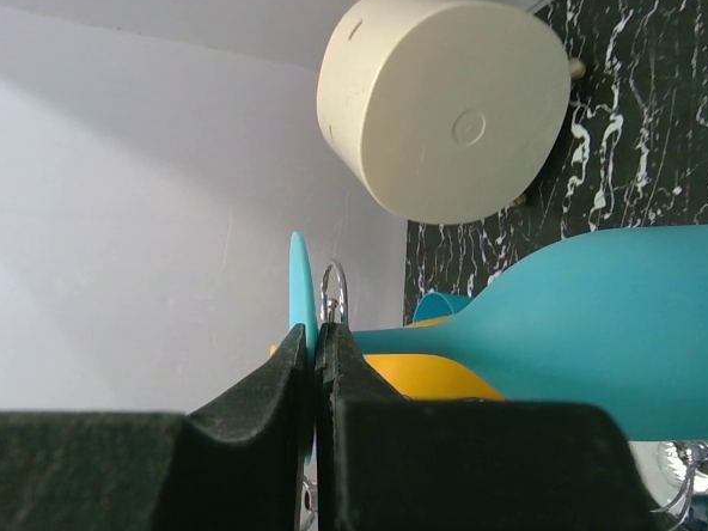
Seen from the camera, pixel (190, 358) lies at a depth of 77 cm.
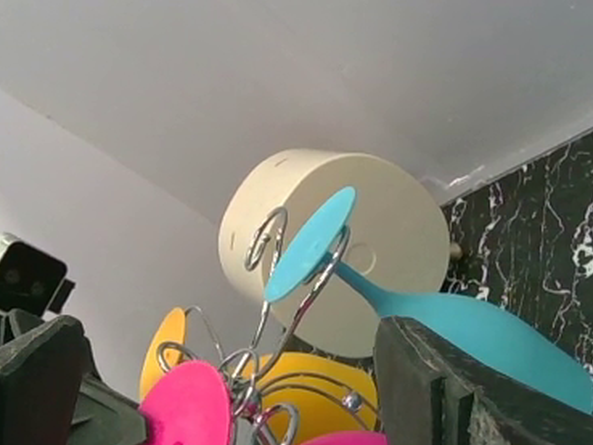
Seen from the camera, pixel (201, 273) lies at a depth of 107 cm.
